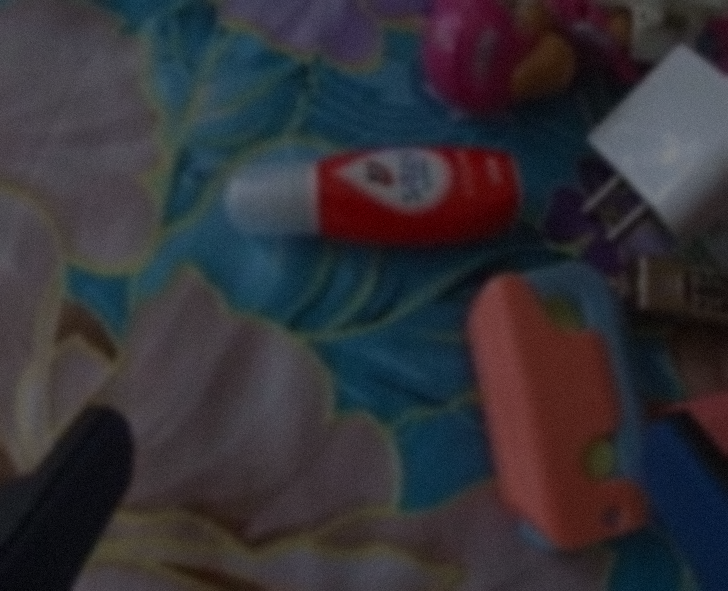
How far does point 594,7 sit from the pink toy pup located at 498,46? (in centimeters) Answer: Approximately 4.7 cm.
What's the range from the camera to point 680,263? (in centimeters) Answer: Approximately 15.0 cm.
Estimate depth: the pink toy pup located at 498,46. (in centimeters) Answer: Approximately 14.8 cm.
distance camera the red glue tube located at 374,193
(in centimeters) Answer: Approximately 15.1 cm.
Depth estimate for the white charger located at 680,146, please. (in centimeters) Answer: Approximately 14.4 cm.
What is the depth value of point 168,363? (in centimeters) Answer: Approximately 15.3 cm.
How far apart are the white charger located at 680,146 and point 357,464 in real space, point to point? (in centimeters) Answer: Approximately 11.8 cm.
